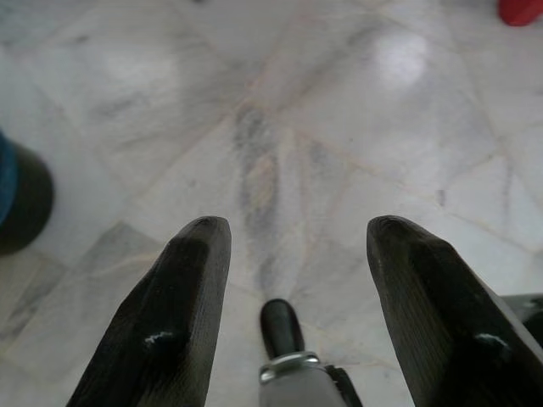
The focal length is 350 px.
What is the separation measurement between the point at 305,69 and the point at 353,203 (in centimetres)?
30.1

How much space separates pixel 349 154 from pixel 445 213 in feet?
0.714

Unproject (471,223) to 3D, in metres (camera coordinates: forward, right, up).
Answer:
(0.658, 0.383, -0.035)

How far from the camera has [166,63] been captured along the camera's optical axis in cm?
77.2

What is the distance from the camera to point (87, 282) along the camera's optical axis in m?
0.650

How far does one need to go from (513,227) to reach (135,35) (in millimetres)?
937

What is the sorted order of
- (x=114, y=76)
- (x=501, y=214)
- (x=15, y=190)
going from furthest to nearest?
(x=114, y=76) → (x=501, y=214) → (x=15, y=190)

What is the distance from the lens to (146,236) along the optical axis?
0.655m

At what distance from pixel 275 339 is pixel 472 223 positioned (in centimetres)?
43.6

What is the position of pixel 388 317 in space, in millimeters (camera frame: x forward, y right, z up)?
(85, 28, -28)

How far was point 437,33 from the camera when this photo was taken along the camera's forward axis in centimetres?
80.5

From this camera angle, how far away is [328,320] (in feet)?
2.080

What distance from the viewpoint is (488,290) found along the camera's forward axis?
0.204 feet

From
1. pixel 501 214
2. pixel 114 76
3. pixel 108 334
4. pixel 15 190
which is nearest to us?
pixel 108 334

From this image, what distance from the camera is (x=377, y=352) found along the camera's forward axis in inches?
24.68

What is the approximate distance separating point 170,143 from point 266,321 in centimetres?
39.3

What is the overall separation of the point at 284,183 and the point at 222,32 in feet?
1.294

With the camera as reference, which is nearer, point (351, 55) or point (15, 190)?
point (15, 190)

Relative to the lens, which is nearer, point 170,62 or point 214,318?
point 214,318

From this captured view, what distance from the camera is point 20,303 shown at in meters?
0.648

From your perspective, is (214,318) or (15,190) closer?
(214,318)

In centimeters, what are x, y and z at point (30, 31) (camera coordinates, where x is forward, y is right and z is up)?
(84.3, -60.9, 43.5)

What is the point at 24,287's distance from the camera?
65.2 cm
